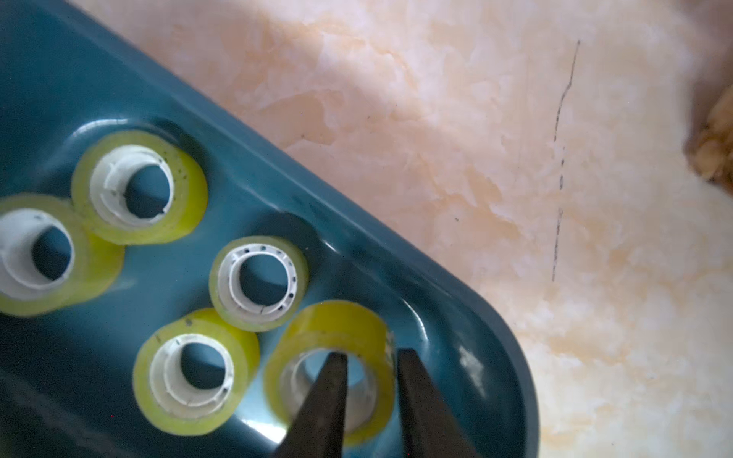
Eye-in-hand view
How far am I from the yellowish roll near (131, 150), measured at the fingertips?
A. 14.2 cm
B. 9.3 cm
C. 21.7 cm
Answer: A.
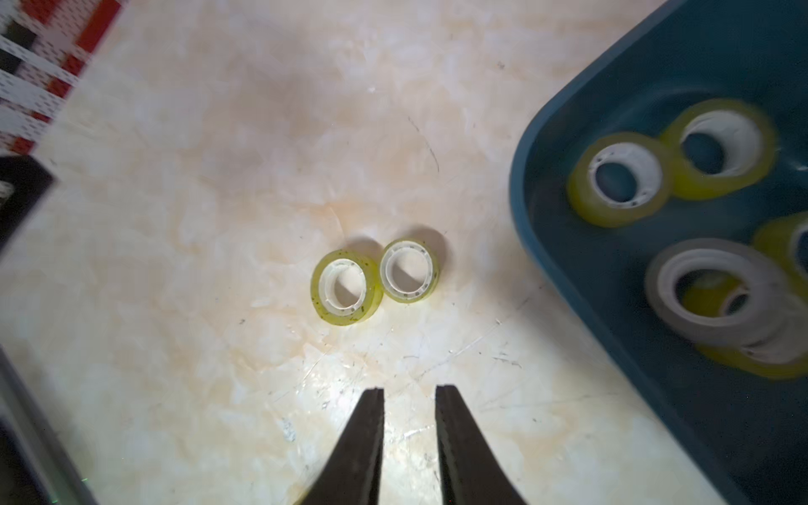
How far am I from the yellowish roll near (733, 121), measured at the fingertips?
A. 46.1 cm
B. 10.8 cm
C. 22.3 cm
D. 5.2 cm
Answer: C.
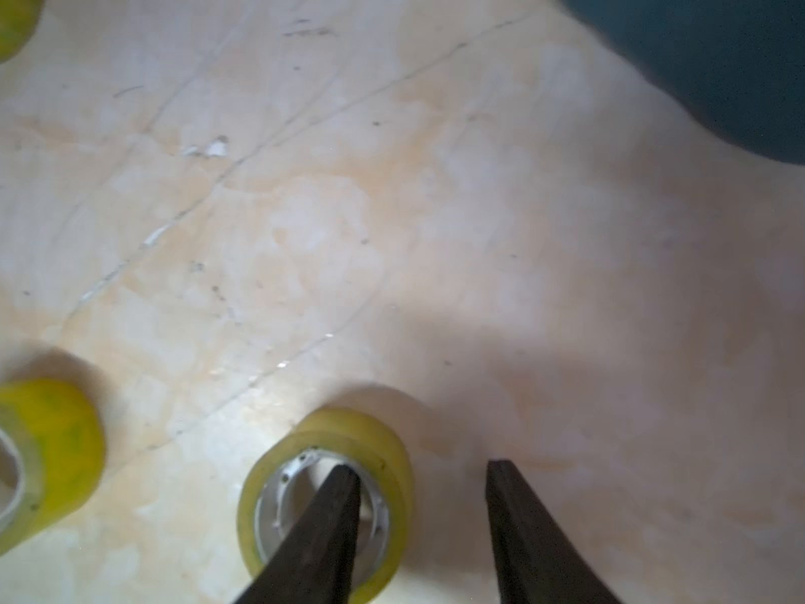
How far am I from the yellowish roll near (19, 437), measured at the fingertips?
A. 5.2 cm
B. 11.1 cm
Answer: B.
